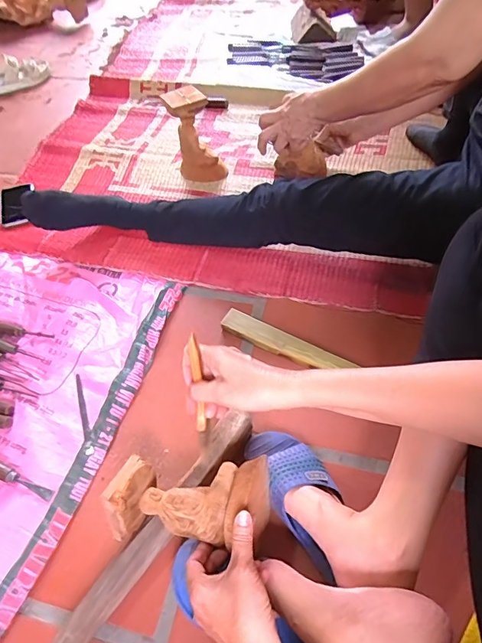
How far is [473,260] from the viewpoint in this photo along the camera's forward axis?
1.395 ft

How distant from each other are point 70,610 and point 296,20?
1.664 m

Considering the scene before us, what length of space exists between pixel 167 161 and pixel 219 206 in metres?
0.372

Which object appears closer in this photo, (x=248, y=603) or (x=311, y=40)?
(x=248, y=603)

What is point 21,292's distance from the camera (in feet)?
2.683

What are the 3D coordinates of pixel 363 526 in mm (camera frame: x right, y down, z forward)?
(129, 216, 457)

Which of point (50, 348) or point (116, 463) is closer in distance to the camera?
point (116, 463)

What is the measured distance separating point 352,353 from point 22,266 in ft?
2.150

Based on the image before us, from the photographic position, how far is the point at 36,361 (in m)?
0.726

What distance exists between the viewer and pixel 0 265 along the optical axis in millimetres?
875

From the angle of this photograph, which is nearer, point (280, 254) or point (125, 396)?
point (125, 396)

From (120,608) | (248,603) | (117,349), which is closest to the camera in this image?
(248,603)

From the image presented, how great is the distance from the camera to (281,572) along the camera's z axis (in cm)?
44.8

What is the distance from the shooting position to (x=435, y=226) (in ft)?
2.167

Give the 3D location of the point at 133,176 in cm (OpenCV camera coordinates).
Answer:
(-25.6, -34.6, 103.5)

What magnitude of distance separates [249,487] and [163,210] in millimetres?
546

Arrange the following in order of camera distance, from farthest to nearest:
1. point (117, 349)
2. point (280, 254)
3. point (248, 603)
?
1. point (280, 254)
2. point (117, 349)
3. point (248, 603)

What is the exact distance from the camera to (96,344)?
0.733 metres

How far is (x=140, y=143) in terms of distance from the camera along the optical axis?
112.2 centimetres

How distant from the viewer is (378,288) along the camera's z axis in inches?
29.80

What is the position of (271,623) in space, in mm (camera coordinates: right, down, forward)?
(27, 260, 374)

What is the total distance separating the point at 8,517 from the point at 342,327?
1.841ft

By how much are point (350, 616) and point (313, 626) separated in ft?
0.121
